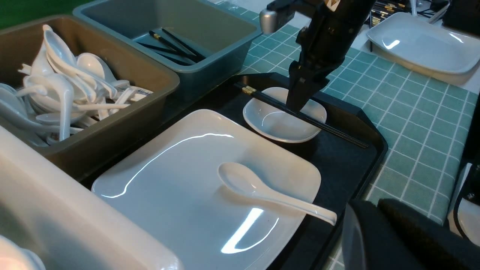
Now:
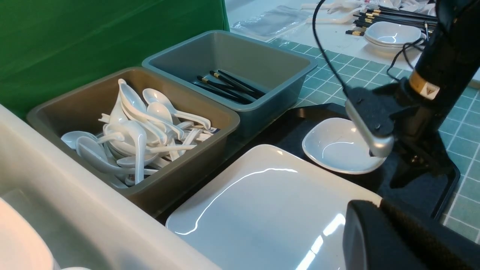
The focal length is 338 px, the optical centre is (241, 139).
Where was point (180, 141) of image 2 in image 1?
[112, 101]
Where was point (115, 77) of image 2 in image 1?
[40, 24]
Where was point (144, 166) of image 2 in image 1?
[71, 125]
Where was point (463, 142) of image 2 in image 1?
[393, 118]
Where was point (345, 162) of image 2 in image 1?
[284, 131]
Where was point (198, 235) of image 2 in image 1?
[127, 199]
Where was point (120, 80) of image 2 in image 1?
[45, 26]
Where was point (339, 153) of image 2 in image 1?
[278, 122]
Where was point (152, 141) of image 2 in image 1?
[79, 98]
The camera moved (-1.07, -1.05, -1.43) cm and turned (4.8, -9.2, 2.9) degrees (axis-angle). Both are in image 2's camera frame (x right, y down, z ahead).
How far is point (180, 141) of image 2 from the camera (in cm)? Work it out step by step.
Match in image 1: (112, 101)
Lens distortion: small
Without the rotation = (112, 101) rotated by (-4.8, 9.2, -2.9) degrees = (171, 136)
Parallax in x = 171 - 180 = -9 px, too small to triangulate
Estimated depth: about 54.1 cm
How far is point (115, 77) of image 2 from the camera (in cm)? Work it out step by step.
Match in image 1: (40, 24)
Lens distortion: small
Without the rotation = (40, 24) rotated by (-4.8, 9.2, -2.9) degrees = (107, 70)
Parallax in x = 107 - 115 = -8 px, too small to triangulate
Estimated depth: about 65.1 cm
